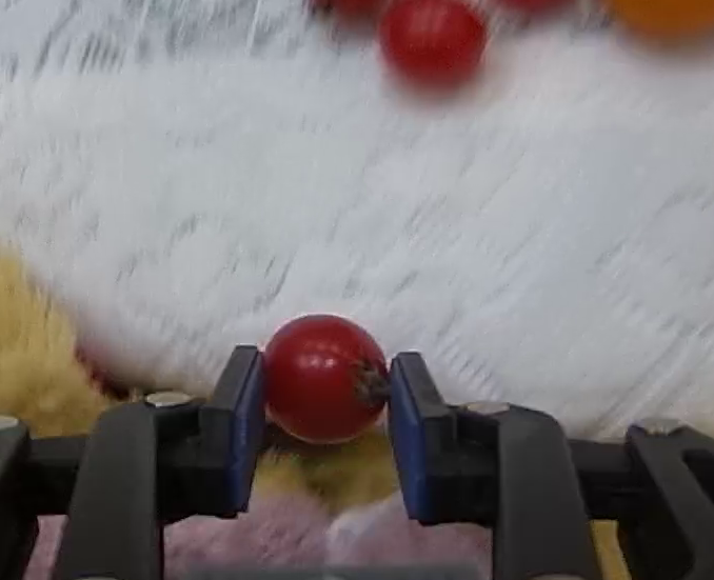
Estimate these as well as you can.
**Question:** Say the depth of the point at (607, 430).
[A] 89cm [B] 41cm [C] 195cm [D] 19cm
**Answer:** [D] 19cm

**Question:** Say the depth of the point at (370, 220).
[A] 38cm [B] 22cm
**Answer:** [B] 22cm

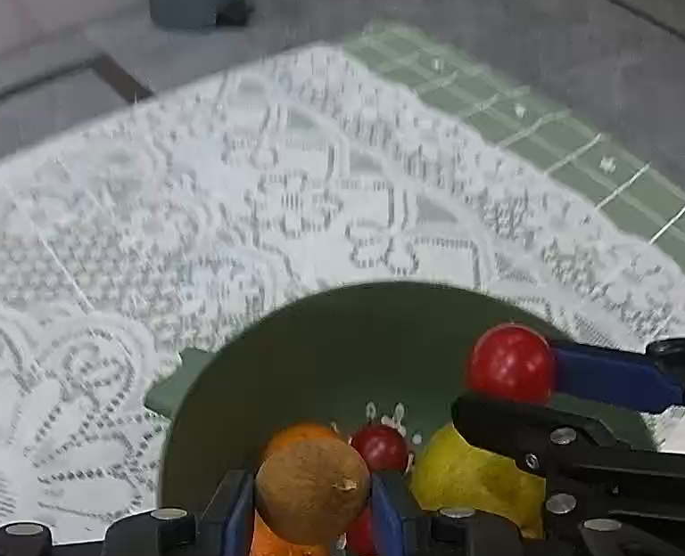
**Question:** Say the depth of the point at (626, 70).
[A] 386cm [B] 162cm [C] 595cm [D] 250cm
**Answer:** [B] 162cm

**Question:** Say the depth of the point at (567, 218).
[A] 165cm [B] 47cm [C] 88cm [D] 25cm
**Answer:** [B] 47cm

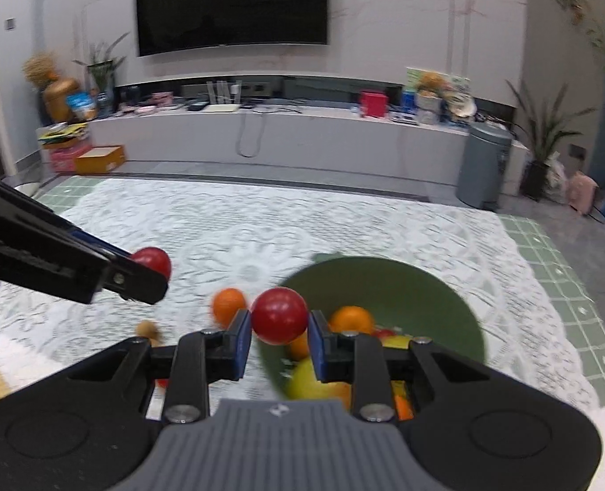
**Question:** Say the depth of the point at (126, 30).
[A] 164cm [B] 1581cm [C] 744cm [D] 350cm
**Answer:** [A] 164cm

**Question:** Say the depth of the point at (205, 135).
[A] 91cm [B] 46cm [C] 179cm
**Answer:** [C] 179cm

